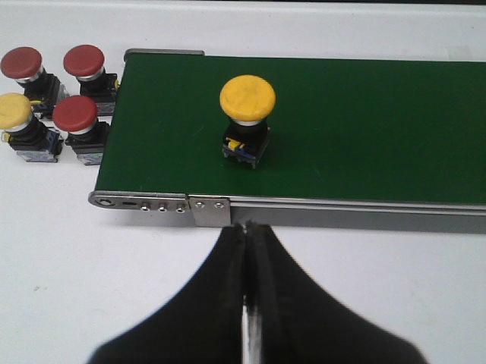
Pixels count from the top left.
In this image, the depth of the red button near [23, 62] is roughly 0.354 meters.
For the yellow button near [247, 96], the width is 0.039 meters.
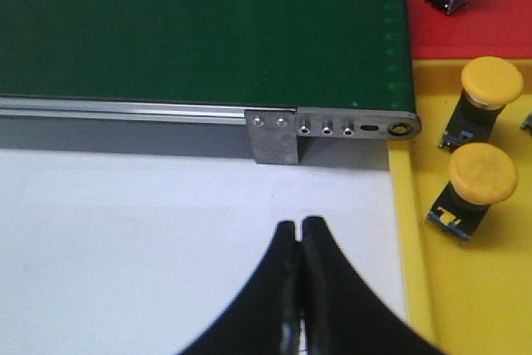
In this image, the depth of the yellow tray is roughly 0.295 meters.
